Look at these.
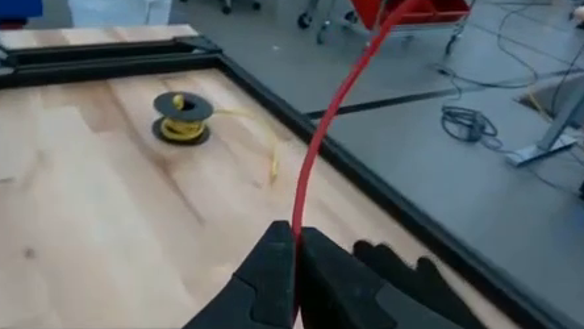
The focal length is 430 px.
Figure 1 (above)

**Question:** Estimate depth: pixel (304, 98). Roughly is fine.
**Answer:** ~8 ft

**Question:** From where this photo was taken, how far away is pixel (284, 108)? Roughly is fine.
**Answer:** ~2 ft

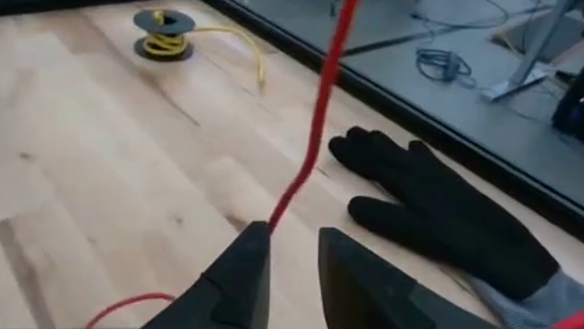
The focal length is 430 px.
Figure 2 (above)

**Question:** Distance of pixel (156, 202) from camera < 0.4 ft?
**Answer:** nope

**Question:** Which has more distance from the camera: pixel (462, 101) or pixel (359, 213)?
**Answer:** pixel (462, 101)

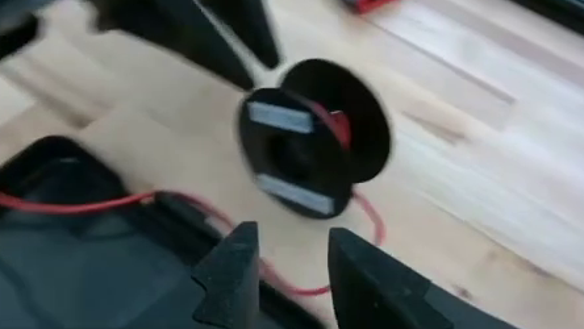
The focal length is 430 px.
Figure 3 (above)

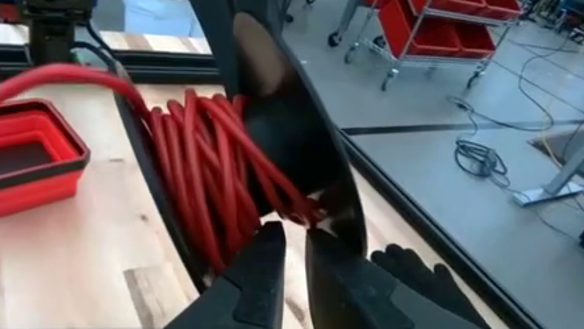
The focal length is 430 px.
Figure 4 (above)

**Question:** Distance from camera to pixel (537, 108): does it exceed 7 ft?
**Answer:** yep

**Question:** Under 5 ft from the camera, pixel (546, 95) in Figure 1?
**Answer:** nope

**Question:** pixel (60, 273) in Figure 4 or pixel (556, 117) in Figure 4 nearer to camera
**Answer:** pixel (60, 273) in Figure 4

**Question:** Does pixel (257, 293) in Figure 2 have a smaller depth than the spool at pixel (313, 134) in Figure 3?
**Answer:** yep

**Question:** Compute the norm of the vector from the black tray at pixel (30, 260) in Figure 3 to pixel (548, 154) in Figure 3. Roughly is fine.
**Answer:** ~1 ft

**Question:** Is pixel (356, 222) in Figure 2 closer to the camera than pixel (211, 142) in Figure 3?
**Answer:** nope

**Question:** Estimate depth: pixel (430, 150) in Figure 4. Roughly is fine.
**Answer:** ~8 ft

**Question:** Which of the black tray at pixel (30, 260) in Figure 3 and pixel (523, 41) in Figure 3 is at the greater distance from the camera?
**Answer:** pixel (523, 41) in Figure 3

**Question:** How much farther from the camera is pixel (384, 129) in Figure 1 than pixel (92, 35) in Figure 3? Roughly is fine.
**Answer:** 7 ft

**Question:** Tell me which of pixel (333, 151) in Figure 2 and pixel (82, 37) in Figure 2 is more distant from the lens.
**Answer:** pixel (82, 37) in Figure 2

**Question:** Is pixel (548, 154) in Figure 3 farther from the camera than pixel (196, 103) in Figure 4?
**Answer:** yep

